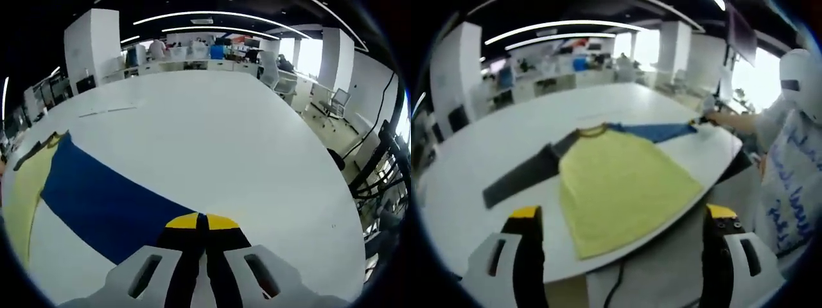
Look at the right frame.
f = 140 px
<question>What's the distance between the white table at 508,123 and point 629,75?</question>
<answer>2.22 m</answer>
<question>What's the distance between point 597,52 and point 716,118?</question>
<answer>5.50 m</answer>
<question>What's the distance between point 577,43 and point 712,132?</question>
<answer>5.94 m</answer>
